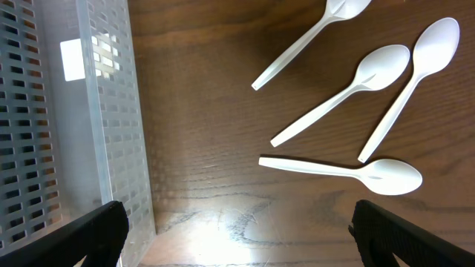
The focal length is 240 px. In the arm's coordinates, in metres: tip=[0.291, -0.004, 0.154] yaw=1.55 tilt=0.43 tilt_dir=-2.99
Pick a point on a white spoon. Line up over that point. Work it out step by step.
White spoon: at (438, 41)
Spot straight below the gripper: (247, 164)
Gap right in the picture ≈ 0.188 m
Gap up in the picture ≈ 0.126 m
Picture right, in the arm's axes = (cos(yaw), sin(yaw)) = (cos(1.55), sin(1.55)) = (0.021, 1.000)
Picture up, in the arm's axes = (-sin(yaw), cos(yaw)) = (-1.000, 0.021)
Move = gap right * picture right + gap up * picture up = 0.188 * (0.021, 1.000) + 0.126 * (-1.000, 0.021) = (-0.122, 0.191) m
New position = tip + move = (0.291, -0.004) + (-0.122, 0.191) = (0.169, 0.187) m
Distance to move = sqrt((-0.122)^2 + 0.191^2) = 0.227 m
Lined up to begin with (within 0.02 m)? 0.227 >= 0.02, so no
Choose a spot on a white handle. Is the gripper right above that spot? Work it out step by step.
White handle: at (387, 122)
Spot straight below the gripper: (247, 164)
Gap right in the picture ≈ 0.142 m
Gap up in the picture ≈ 0.046 m
Picture right, in the arm's axes = (cos(yaw), sin(yaw)) = (cos(1.55), sin(1.55)) = (0.021, 1.000)
Picture up, in the arm's axes = (-sin(yaw), cos(yaw)) = (-1.000, 0.021)
Move = gap right * picture right + gap up * picture up = 0.142 * (0.021, 1.000) + 0.046 * (-1.000, 0.021) = (-0.043, 0.143) m
New position = tip + move = (0.291, -0.004) + (-0.043, 0.143) = (0.248, 0.139) m
Distance to move = sqrt((-0.043)^2 + 0.143^2) = 0.149 m
Lined up (within 0.02 m)? 0.149 >= 0.02, so no
